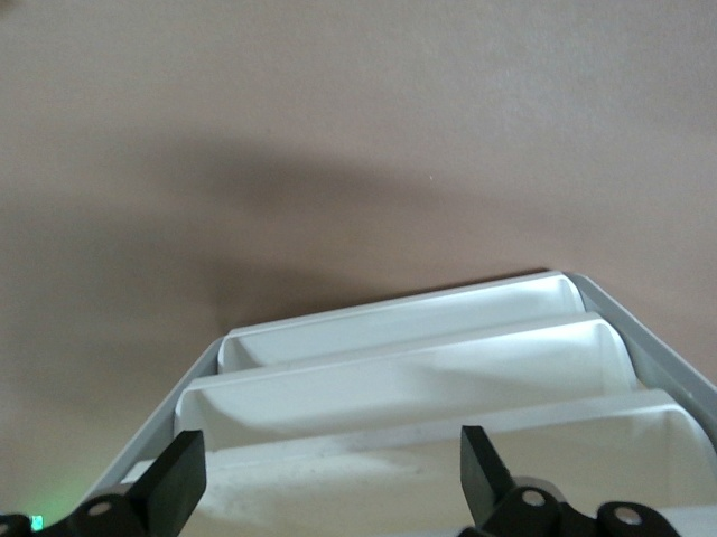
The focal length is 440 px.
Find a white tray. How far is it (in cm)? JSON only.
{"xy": [543, 295], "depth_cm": 28.9}
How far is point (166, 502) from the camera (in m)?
0.121
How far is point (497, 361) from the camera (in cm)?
23.8
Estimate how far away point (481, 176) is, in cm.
29.2
